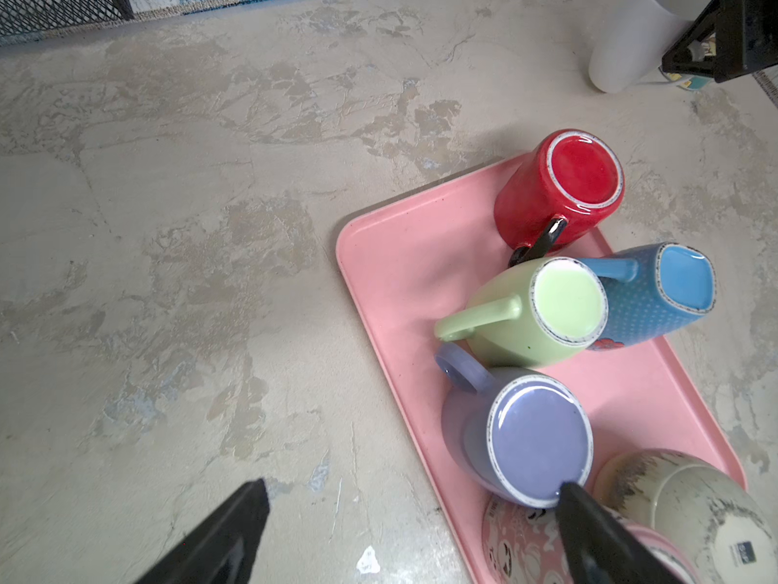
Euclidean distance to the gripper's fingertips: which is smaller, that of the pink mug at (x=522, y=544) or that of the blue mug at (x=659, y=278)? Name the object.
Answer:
The pink mug
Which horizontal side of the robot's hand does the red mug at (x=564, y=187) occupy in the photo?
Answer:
Right
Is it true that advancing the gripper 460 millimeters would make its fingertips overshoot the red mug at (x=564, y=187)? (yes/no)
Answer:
Yes
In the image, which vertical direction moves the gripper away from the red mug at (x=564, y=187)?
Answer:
Down
